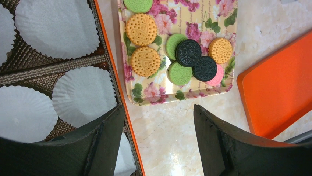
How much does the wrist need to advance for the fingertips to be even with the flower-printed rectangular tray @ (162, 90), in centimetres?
10.0 centimetres.
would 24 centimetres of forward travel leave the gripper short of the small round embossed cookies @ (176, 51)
No.
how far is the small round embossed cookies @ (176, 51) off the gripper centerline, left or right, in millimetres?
29 millimetres to the right.
